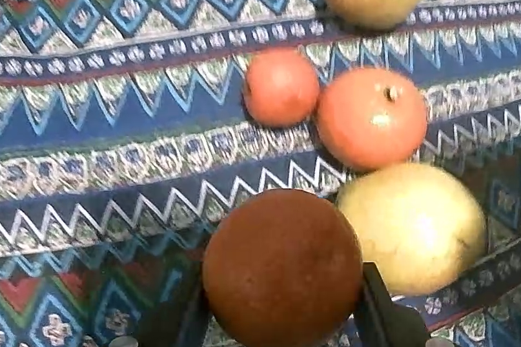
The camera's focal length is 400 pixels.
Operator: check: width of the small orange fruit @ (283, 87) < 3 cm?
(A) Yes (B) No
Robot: (B) No
